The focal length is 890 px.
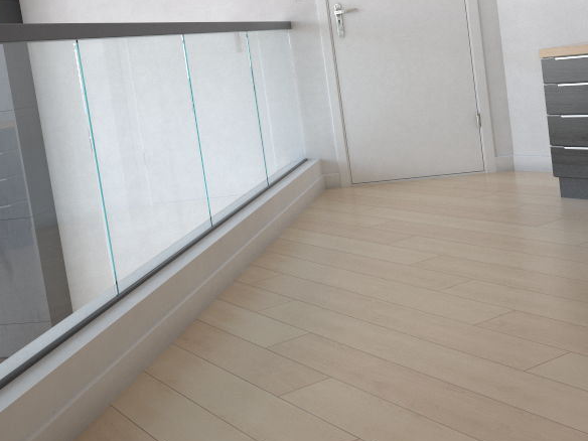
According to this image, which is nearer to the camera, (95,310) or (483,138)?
(95,310)

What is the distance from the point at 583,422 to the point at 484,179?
3361mm

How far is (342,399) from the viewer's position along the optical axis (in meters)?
2.39

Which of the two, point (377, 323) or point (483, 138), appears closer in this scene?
point (377, 323)

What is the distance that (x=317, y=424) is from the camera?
88.9 inches

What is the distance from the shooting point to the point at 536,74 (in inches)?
205

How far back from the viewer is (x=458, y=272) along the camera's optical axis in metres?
3.44

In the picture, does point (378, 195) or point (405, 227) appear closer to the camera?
point (405, 227)

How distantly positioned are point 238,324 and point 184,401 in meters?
0.66

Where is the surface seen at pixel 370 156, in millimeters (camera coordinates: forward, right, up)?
(5703, 483, 409)

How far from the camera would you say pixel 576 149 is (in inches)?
171

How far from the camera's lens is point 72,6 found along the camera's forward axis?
19.4ft

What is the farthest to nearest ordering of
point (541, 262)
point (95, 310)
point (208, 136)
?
point (208, 136), point (541, 262), point (95, 310)

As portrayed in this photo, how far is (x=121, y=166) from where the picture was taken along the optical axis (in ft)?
9.89

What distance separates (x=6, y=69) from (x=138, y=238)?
3.02 ft

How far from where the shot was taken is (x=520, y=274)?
10.9ft

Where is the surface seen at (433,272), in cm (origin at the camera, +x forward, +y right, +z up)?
(349, 53, -20)

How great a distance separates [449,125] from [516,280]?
2.45 metres

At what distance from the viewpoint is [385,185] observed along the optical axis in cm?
562

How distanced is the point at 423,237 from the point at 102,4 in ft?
9.83

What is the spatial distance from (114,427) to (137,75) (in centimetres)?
135

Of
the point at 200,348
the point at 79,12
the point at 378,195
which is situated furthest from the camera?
the point at 79,12

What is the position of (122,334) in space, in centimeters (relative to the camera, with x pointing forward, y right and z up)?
(271, -52, -35)
